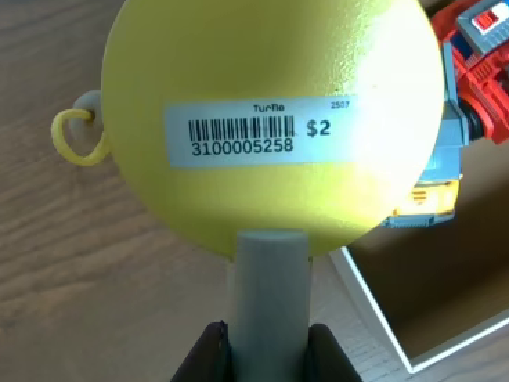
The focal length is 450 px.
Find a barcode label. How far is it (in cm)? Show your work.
Position in the image: (281, 129)
Edge pixels: (261, 100), (264, 164)
Apparent size = √((264 − 261)² + (164 − 100)²) = 64 px
Real size ≈ 1.1 cm
Depth = focal length × real size / apparent size = 450 × 1.1 / 64 = 7.7 cm
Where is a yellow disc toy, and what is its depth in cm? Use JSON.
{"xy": [273, 69], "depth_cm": 7.4}
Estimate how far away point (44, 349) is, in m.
0.312
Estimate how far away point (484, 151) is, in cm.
31.4
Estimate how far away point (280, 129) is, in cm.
7.6
